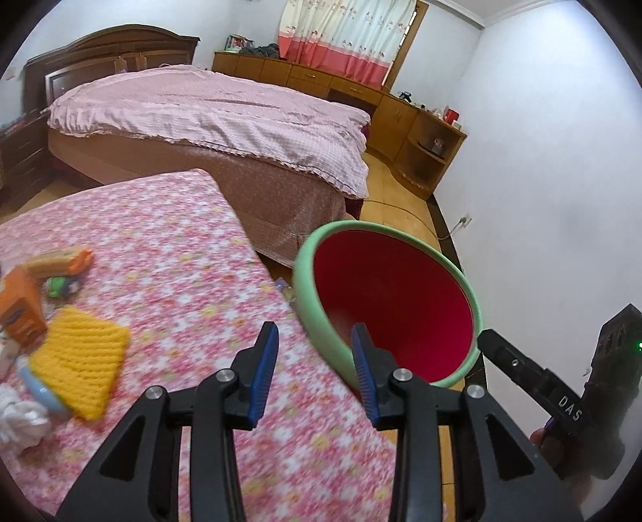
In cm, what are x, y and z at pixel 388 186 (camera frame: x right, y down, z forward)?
(66.4, -74.8, 218.0)

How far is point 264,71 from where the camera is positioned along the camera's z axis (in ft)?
7.592

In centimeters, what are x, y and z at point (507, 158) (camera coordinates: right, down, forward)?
(118.9, -67.2, 110.0)

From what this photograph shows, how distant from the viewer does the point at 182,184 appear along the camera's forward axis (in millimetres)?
307

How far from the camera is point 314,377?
0.185 meters

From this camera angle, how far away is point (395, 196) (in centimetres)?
205.7

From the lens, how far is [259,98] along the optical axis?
1.160 metres

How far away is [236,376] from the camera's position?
0.075 meters

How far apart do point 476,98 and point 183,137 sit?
8.203ft

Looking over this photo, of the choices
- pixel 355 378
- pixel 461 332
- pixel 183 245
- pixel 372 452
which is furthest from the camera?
pixel 461 332

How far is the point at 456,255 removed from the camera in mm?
1465

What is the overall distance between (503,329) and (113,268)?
1.254 m

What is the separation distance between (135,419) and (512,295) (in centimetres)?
124.3

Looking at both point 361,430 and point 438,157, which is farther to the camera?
point 438,157

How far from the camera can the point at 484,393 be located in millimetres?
62

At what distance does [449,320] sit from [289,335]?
242 mm

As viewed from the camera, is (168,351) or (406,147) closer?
(168,351)
